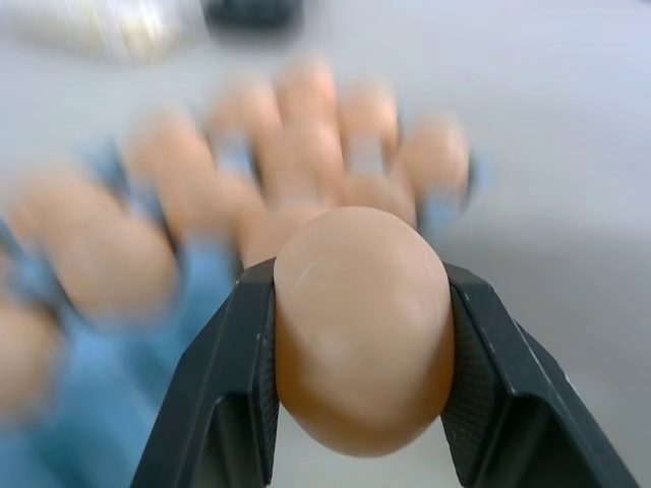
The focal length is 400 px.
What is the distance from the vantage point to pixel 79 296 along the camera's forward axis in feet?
0.49

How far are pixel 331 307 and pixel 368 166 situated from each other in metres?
0.15

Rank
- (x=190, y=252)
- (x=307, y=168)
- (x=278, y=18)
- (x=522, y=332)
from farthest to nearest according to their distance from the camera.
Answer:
(x=278, y=18) → (x=307, y=168) → (x=190, y=252) → (x=522, y=332)

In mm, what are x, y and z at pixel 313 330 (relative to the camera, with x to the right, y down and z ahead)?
(-2, 15, 72)

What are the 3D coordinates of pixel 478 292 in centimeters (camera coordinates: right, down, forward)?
(2.9, 0.9, 7.5)

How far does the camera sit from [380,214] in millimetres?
86

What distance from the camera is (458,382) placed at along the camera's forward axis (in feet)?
0.24

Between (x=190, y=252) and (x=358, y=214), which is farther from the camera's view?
(x=190, y=252)

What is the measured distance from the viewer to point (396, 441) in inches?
2.86

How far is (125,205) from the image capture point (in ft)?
0.58

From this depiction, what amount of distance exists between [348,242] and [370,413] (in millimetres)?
32

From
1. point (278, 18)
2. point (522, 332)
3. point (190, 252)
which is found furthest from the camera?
point (278, 18)

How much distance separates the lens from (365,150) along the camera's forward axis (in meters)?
0.22

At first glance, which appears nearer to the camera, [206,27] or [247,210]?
[247,210]

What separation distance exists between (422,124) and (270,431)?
0.654 feet

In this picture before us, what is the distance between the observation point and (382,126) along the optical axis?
0.24 meters

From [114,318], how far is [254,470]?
0.11m

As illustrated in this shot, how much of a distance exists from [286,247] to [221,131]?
15.7 centimetres

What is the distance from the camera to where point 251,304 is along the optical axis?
2.82 inches

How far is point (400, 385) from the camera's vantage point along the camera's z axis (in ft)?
0.23

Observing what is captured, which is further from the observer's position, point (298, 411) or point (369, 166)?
point (369, 166)

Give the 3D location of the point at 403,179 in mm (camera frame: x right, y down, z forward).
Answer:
(42, -35, 212)

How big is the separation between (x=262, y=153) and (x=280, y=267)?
0.15 metres
